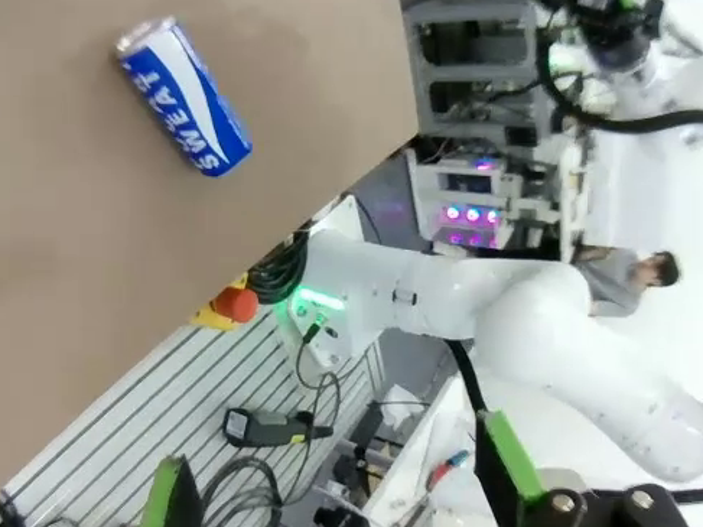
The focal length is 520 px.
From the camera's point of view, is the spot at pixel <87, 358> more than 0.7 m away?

No

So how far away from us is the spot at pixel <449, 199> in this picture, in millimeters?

2682 mm from the camera.

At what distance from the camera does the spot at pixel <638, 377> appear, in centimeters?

Its depth is about 52.5 cm.

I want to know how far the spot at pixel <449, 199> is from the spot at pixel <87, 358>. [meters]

About 2.456 m, straight-line.

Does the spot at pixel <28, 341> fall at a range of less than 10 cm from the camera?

No

